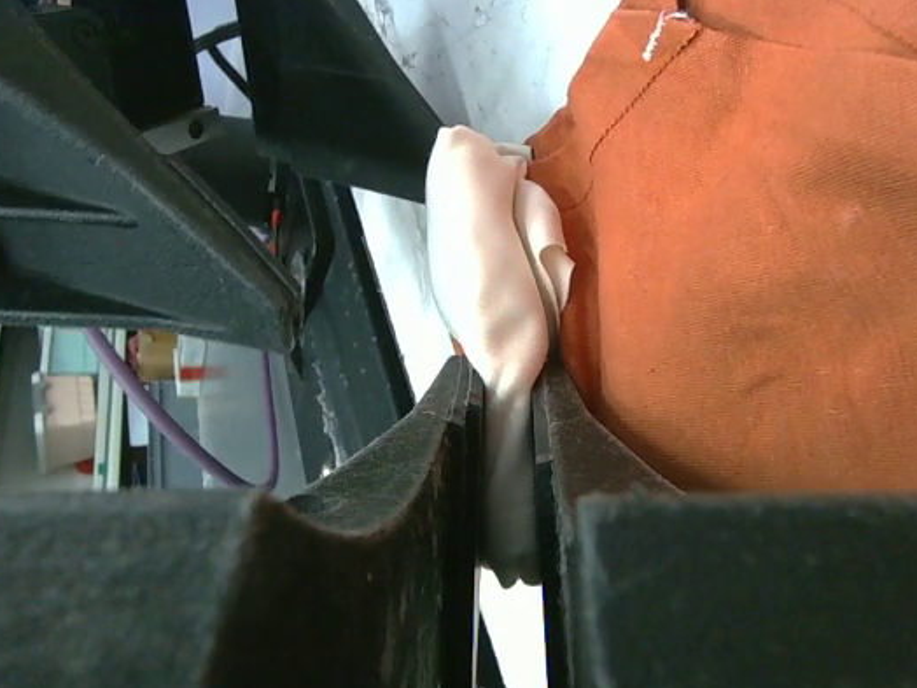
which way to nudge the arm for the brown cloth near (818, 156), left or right Right, that's it.
